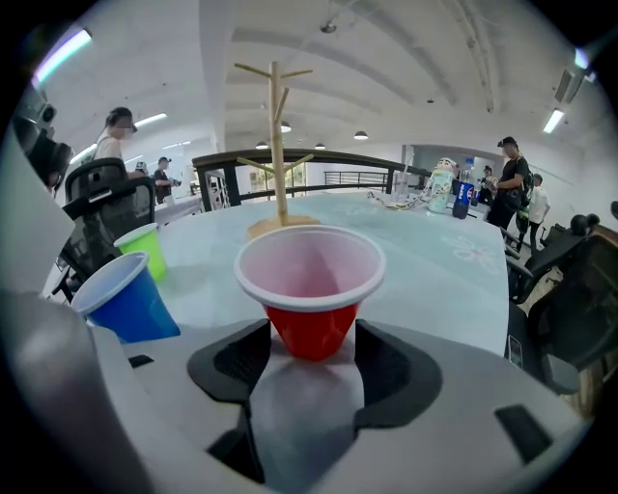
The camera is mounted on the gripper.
I want to know how far the red cup near [310, 288] is from the camera. [centimeters] Number only. 10.4
What's the depth of the spot at [226, 319] in this frame? [centimeters] Number only. 12.0
If I drew a straight line from the spot at [215, 272] to the red cup near [310, 288], how long would it be? [centimeters] Number only. 15.8
From where this photo was taken, how far away is the spot at [351, 265]? [centimeters] Number only. 9.2
Give the depth of the spot at [215, 272] relative to the camera. [centimeters] Number only. 18.4
